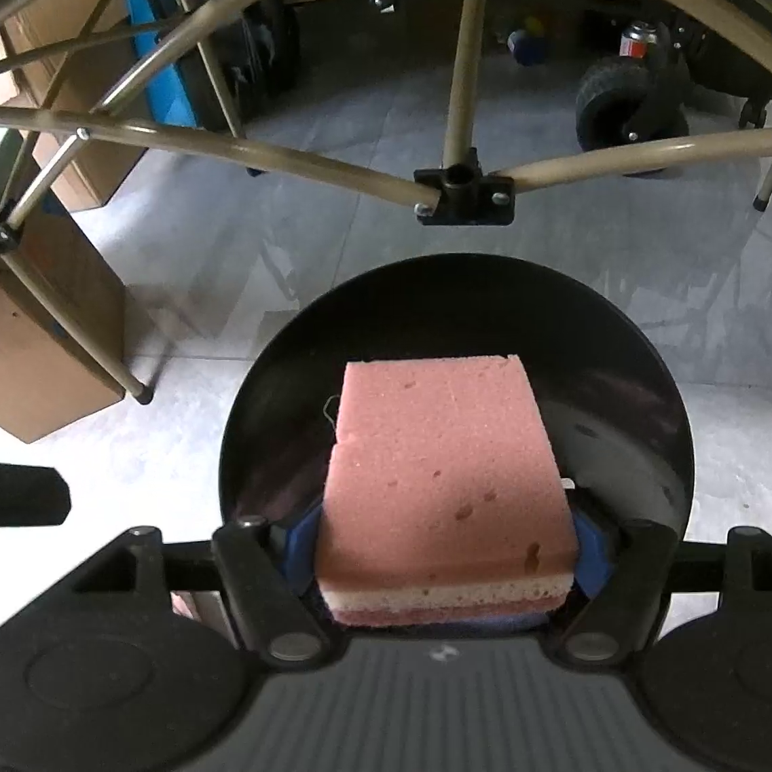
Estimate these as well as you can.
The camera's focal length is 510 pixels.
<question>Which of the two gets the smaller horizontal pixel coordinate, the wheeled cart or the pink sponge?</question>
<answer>the pink sponge</answer>
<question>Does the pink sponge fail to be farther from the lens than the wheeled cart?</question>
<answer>yes</answer>
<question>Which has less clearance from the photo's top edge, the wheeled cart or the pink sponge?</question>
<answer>the wheeled cart</answer>
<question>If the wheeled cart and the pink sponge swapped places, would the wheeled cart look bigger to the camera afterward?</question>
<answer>yes</answer>
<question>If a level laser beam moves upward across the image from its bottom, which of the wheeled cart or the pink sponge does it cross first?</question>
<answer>the pink sponge</answer>
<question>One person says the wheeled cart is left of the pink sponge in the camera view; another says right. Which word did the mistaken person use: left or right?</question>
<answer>left</answer>
